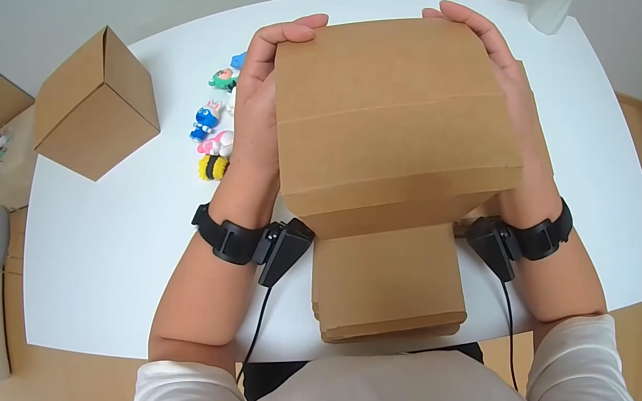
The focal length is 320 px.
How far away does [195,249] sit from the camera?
0.919ft

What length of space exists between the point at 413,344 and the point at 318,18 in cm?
34.0

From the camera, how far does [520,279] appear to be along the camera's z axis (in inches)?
11.29

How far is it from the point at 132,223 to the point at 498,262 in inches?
19.91

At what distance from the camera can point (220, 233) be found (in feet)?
0.880

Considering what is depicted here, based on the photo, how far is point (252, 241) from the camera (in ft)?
0.931

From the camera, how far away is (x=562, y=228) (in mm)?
231

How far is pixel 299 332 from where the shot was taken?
0.372 meters

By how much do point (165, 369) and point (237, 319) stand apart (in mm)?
92

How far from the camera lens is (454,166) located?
0.177 m

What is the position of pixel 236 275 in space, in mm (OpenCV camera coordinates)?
(-78, 66, 280)

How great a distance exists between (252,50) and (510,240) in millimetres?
282

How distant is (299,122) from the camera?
198 mm

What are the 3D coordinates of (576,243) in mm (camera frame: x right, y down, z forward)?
(255, 33, 247)

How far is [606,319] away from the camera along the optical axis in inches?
8.37

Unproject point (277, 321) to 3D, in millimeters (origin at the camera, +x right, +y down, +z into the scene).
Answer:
(-56, 146, 369)
